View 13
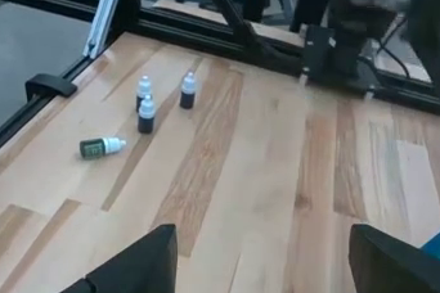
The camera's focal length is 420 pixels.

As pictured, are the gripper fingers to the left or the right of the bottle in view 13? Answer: Right
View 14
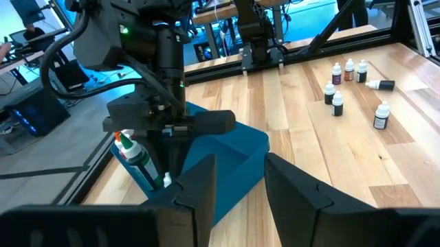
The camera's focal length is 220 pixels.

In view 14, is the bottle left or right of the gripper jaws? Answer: Right
